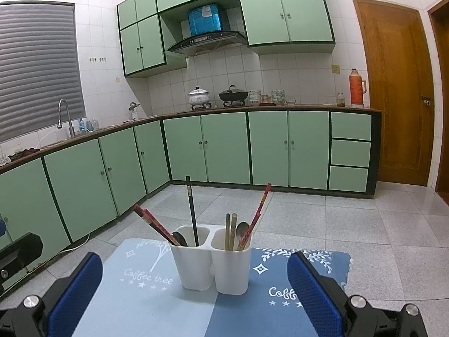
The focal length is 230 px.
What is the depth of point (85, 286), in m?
0.085
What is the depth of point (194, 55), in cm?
236.4
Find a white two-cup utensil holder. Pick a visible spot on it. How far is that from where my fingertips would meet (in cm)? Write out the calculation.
Where the fingertips would meet: at (197, 254), depth ~ 12.9 cm
White two-cup utensil holder: at (205, 262), depth ~ 40.6 cm
Forward = object depth - fingertip depth = 40.6 - 12.9 = 27.7 cm
Right of the fingertips ~ 1.8 cm
Down from the fingertips ~ 9.5 cm
Total distance = sqrt(forward**2 + right**2 + down**2) = sqrt(27.7**2 + 1.8**2 + 9.5**2) = 29.3 cm
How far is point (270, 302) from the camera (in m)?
0.382
